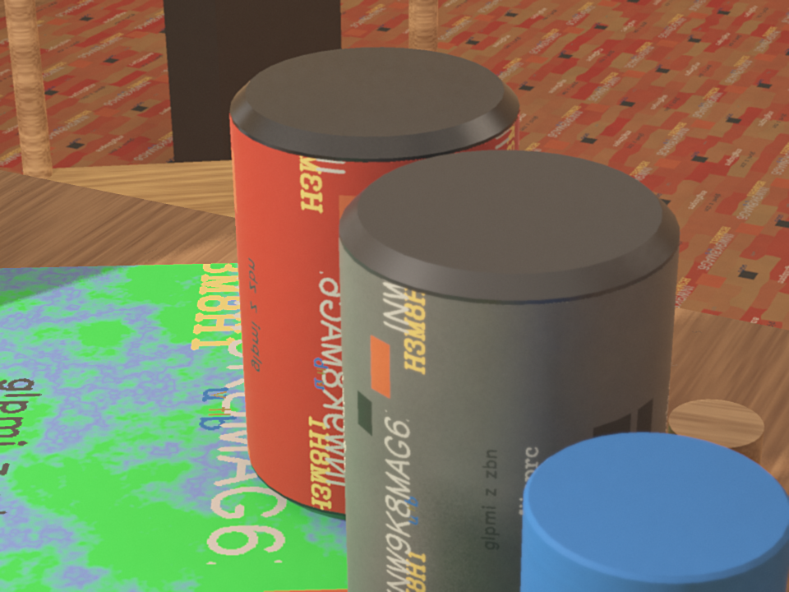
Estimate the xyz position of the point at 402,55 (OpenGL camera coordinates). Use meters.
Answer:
(0.002, 0.064, -0.473)

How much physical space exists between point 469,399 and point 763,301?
7.155ft

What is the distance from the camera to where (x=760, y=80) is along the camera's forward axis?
3296 mm

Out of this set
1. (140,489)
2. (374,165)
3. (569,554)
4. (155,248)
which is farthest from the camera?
(155,248)

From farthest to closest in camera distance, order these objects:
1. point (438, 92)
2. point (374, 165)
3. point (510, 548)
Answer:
point (438, 92)
point (374, 165)
point (510, 548)

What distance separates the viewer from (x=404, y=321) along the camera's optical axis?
36.2 centimetres

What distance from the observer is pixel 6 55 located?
345.9 cm

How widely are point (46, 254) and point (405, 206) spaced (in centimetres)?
27.1

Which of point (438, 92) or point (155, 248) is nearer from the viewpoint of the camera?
point (438, 92)

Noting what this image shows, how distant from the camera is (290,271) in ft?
1.44

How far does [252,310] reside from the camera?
45.8cm

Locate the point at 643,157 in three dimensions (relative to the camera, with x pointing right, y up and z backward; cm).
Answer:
(41.8, 23.3, -296.3)

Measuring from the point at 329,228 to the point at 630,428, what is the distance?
9.5 centimetres

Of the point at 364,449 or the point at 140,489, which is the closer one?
the point at 364,449

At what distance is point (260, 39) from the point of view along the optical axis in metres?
2.87

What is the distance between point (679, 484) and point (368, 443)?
0.08 meters

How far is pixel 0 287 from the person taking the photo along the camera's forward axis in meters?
0.60

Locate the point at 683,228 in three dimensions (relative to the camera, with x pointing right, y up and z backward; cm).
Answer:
(44.3, 10.4, -270.7)

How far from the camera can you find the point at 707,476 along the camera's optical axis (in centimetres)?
32.7

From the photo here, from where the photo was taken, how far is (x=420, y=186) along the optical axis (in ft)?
1.29

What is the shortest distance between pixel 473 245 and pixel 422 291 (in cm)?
1.7

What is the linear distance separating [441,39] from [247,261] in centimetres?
311.8
